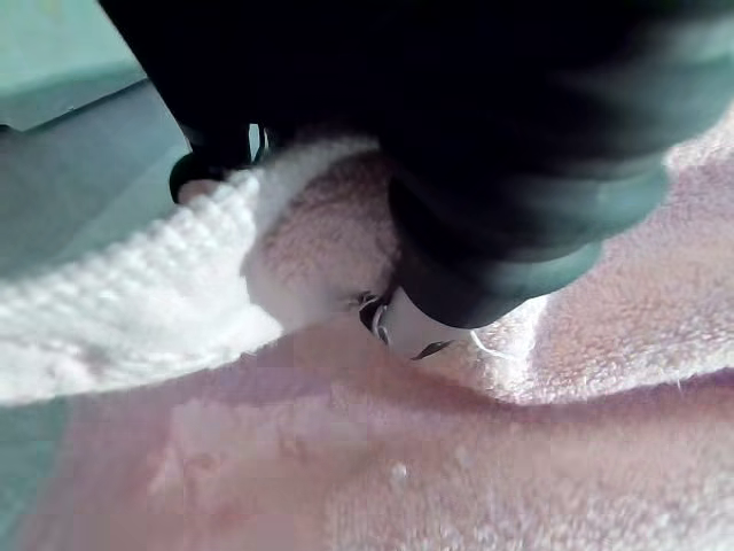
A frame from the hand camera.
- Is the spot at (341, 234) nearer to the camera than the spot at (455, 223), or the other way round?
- the spot at (455, 223)
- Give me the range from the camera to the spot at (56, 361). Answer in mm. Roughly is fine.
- 110 millimetres
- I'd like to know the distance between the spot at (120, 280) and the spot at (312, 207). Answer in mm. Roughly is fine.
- 59 millimetres
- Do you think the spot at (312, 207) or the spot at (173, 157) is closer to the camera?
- the spot at (312, 207)
